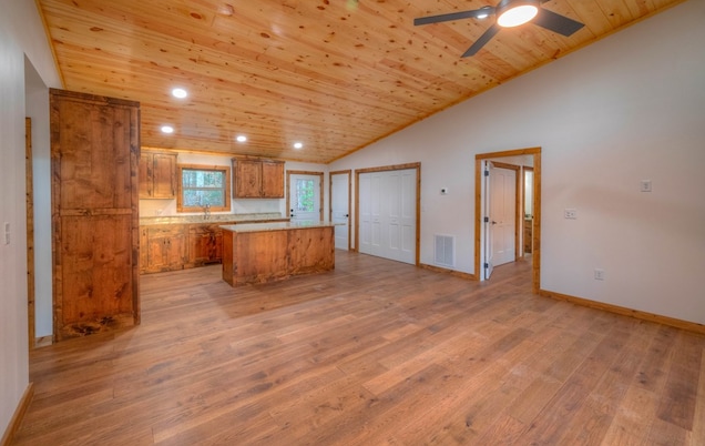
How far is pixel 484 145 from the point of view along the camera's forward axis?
5070 mm

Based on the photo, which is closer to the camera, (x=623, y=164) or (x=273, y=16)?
(x=273, y=16)

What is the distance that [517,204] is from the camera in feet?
22.0

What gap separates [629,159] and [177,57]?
5.31 meters

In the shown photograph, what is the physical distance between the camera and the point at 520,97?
4.63 meters

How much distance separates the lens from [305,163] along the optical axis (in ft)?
27.3

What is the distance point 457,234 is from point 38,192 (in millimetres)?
5508

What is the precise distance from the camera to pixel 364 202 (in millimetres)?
7668

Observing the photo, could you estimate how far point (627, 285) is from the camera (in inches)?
147

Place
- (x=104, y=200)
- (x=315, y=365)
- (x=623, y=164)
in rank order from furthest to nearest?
(x=623, y=164) > (x=104, y=200) > (x=315, y=365)

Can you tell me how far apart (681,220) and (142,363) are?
5535mm

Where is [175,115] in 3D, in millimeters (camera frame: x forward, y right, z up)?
(4739, -2721, 1646)

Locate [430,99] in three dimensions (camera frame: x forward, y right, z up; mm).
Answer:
(5164, 1311, 2073)

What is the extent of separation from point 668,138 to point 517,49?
1.97 metres

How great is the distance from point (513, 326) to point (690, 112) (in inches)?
117

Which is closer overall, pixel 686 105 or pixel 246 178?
pixel 686 105

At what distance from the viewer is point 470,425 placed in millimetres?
1871

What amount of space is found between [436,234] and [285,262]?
9.37 ft

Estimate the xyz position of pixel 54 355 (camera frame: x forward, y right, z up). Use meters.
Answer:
(2.67, -2.58, -1.15)

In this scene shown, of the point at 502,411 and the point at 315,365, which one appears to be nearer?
the point at 502,411

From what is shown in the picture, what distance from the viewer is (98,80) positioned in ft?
12.1

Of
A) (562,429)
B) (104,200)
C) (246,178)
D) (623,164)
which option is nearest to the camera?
(562,429)

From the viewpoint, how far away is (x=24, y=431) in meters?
1.79
